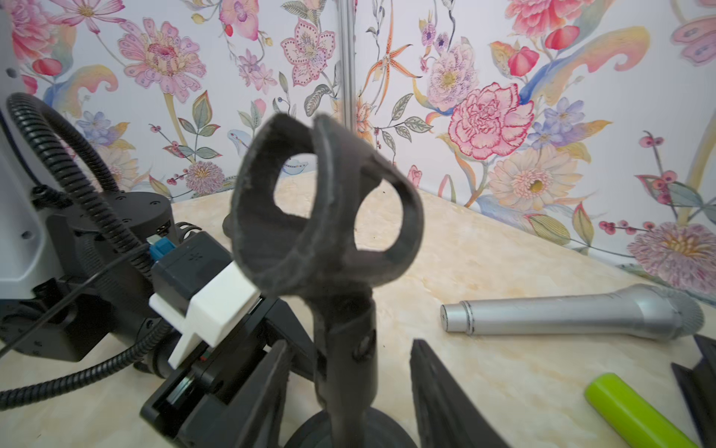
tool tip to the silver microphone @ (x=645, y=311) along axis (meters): 0.12
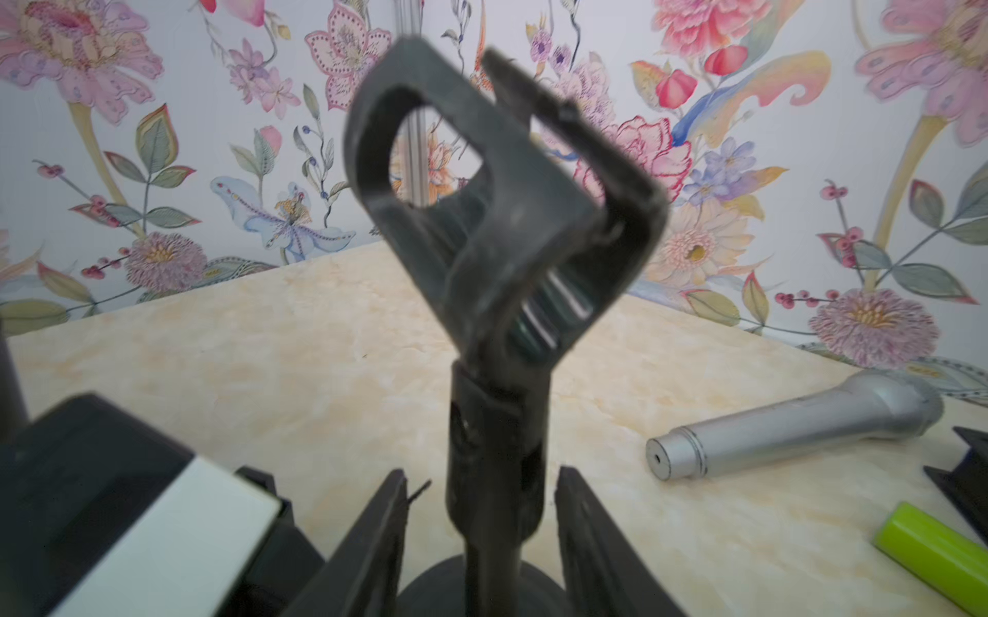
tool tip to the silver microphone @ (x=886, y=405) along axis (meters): 0.13
